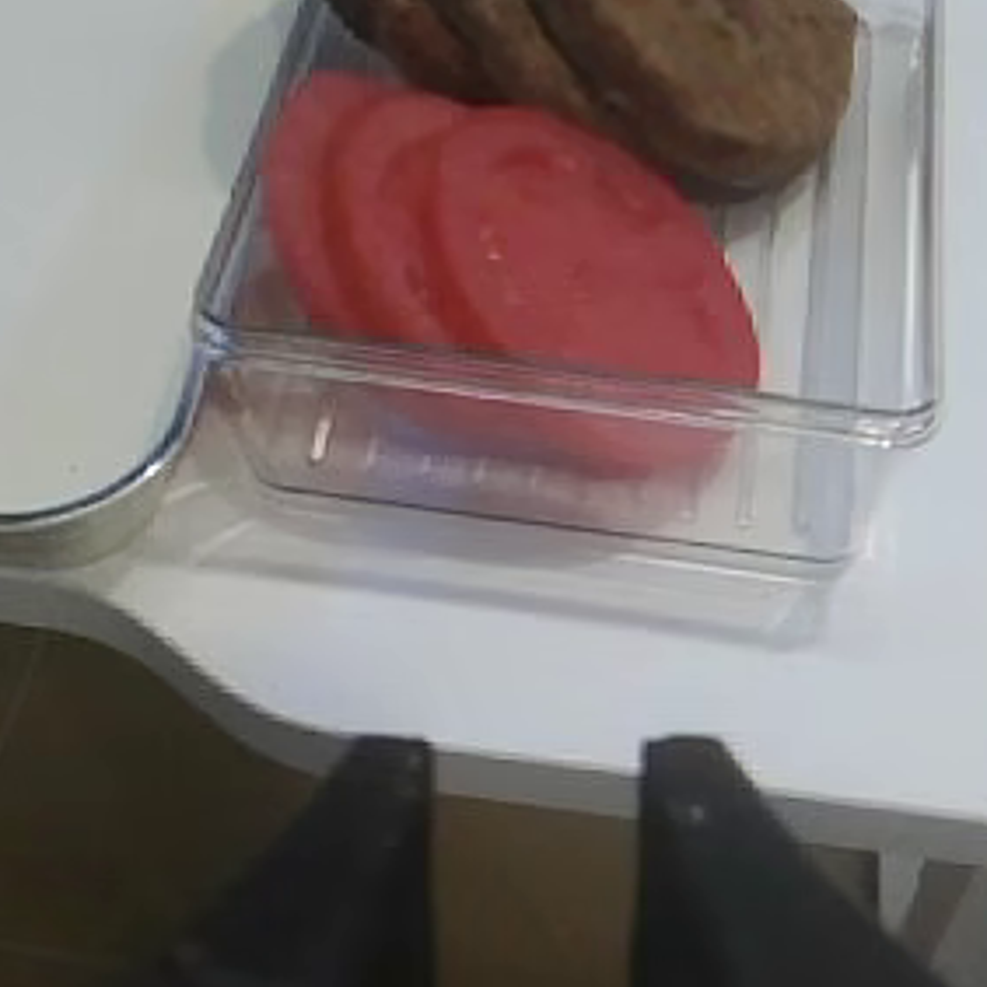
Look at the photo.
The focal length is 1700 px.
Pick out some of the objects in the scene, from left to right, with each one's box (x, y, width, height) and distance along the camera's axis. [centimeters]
- red tomato slice: [262, 70, 134, 262]; 32.1 cm
- red tomato slice: [329, 91, 140, 255]; 32.3 cm
- red tomato slice: [430, 108, 330, 364]; 33.7 cm

